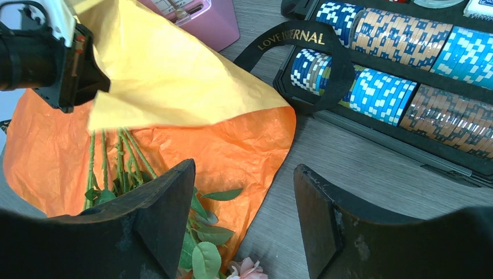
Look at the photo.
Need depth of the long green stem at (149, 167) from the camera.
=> 35.2 cm, roughly.
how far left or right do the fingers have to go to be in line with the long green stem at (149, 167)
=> About 13.5 cm left.
